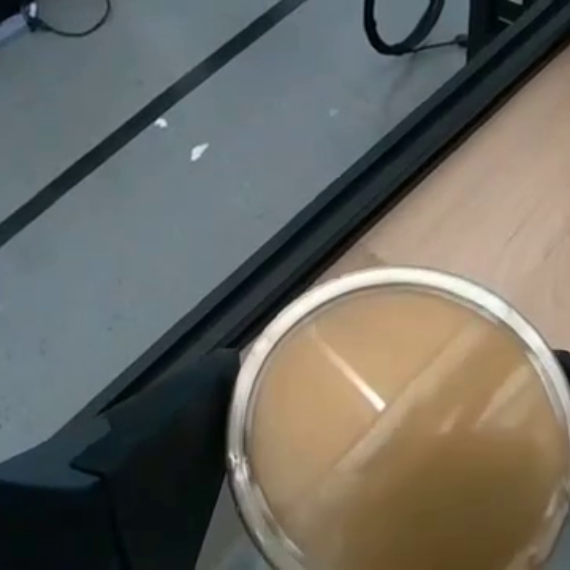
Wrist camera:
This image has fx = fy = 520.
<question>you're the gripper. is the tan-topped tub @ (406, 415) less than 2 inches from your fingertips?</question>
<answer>yes</answer>
